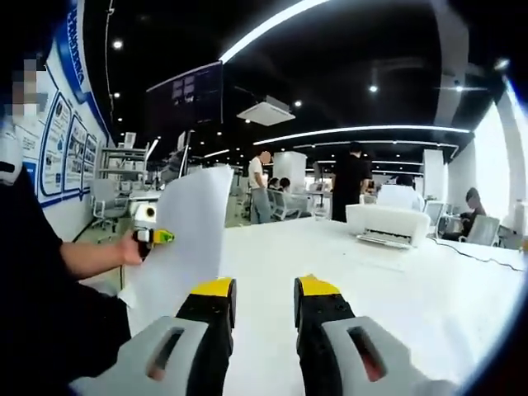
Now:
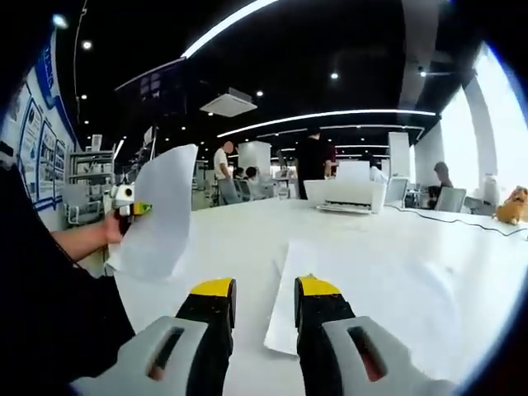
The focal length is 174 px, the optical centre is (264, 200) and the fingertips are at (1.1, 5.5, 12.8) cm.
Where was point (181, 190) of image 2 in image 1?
[210, 219]
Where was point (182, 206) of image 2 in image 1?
[210, 236]
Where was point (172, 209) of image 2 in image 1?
[197, 238]
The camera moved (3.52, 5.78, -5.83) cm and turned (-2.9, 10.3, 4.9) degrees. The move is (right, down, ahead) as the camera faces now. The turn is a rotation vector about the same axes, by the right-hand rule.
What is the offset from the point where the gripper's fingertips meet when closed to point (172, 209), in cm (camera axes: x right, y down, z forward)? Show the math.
Match in image 1: (197, 238)
Lens distortion: too large to triangulate
Depth by eye ≈ 29.7 cm
Right of the camera ≈ -17.5 cm
Down from the camera ≈ 1.6 cm
Offset = (right, down, depth) - fingertips = (-17.5, 1.6, 29.7) - (1.1, 5.5, 12.8) = (-18.6, -3.9, 16.9) cm
Between the fingers? no
